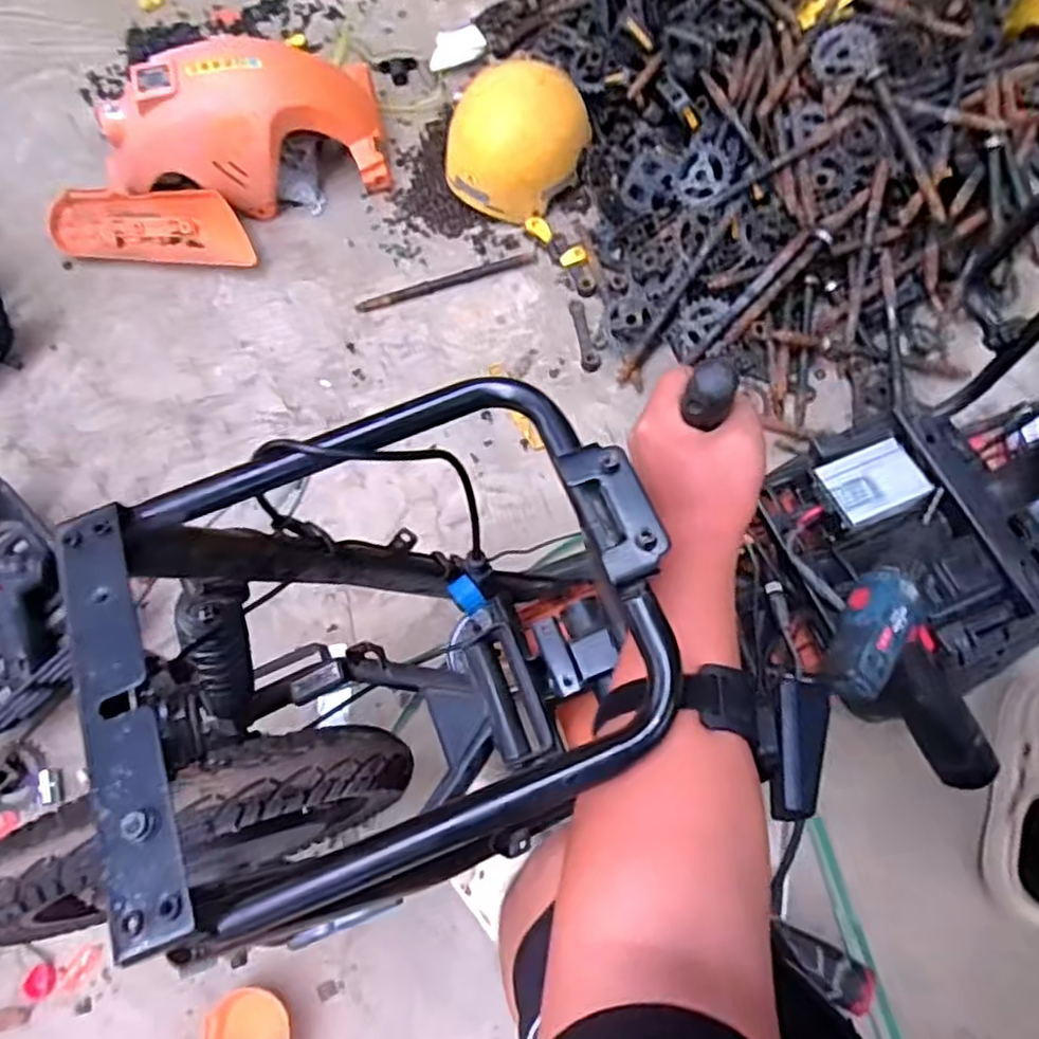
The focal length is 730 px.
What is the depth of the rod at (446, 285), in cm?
115.7
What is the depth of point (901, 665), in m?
0.626
